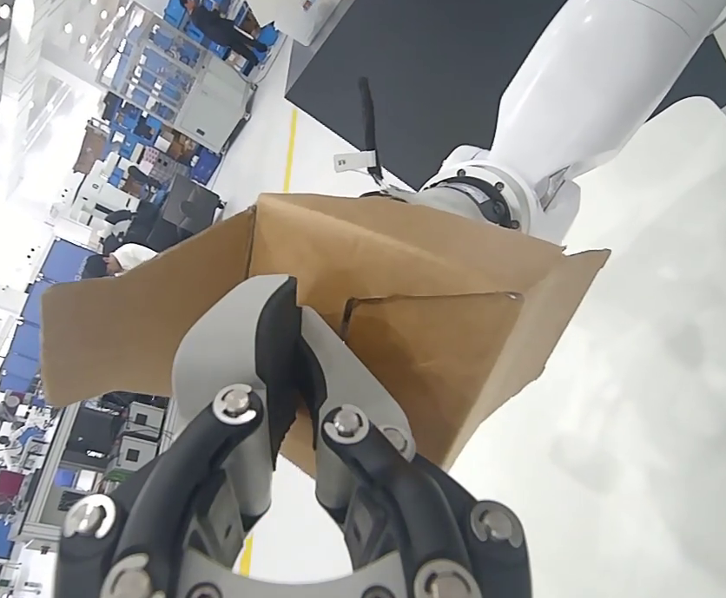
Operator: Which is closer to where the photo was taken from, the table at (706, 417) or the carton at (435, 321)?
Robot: The carton.
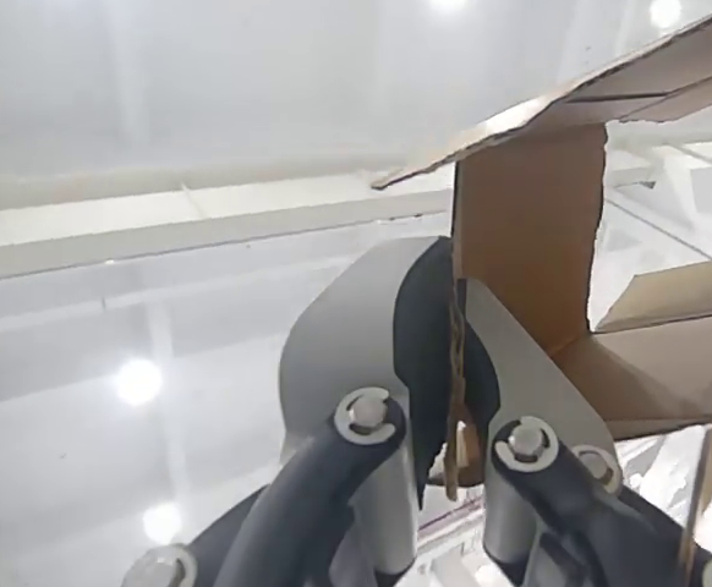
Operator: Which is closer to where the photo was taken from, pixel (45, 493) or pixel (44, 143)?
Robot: Pixel (44, 143).
